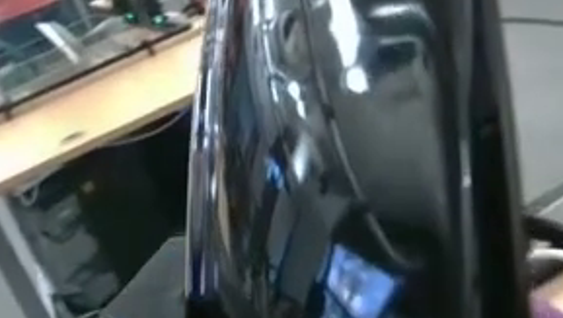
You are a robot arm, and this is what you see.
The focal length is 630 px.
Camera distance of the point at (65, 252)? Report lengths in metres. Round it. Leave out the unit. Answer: 2.3
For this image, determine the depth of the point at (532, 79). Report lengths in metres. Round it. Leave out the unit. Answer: 3.1
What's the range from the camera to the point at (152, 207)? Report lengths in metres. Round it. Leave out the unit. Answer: 2.5
